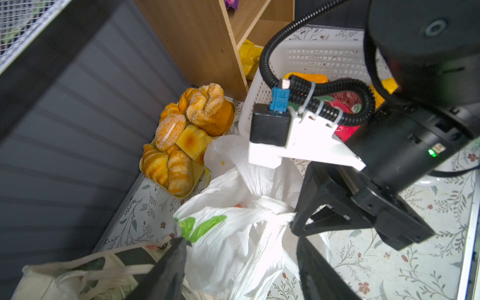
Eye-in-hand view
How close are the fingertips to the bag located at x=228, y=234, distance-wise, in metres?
It measures 0.07 m.
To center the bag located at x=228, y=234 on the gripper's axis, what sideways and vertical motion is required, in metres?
Move 0.01 m to the left and 0.05 m down.
